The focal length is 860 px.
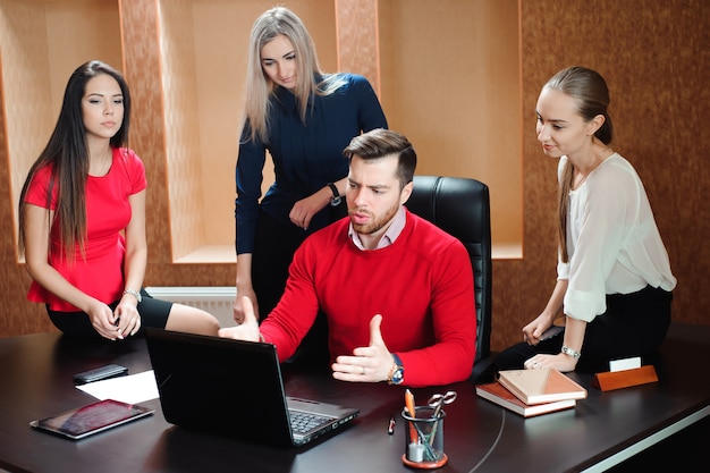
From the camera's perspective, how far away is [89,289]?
2.85 m

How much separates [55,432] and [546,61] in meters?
2.50

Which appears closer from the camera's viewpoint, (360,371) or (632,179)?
(360,371)

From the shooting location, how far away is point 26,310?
171 inches

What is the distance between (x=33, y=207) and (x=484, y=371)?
5.18ft

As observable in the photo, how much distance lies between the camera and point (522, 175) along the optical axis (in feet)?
11.9

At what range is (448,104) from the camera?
162 inches

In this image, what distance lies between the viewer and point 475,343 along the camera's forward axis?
227 cm

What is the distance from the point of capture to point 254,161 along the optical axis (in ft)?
9.56

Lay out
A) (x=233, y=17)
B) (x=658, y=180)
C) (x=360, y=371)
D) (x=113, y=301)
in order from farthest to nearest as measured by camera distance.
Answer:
(x=233, y=17)
(x=658, y=180)
(x=113, y=301)
(x=360, y=371)

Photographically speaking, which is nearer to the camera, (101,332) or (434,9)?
(101,332)

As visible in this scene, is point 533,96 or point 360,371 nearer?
point 360,371

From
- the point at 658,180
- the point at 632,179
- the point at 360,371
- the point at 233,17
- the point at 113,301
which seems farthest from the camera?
the point at 233,17

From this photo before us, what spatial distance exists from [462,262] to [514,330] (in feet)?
5.48

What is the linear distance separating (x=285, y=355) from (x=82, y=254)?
971mm

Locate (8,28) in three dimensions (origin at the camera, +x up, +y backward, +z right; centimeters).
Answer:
(102, -423, -171)

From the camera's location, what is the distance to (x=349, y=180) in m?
2.28

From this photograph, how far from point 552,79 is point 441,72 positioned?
1789 mm

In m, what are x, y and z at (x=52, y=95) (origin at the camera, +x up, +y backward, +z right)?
(0.75, -4.59, -1.62)

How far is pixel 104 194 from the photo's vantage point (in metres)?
2.89

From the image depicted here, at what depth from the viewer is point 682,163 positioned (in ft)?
11.4

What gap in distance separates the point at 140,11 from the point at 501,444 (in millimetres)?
3022

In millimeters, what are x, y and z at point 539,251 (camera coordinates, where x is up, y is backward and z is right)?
(-63, -3670, 788)
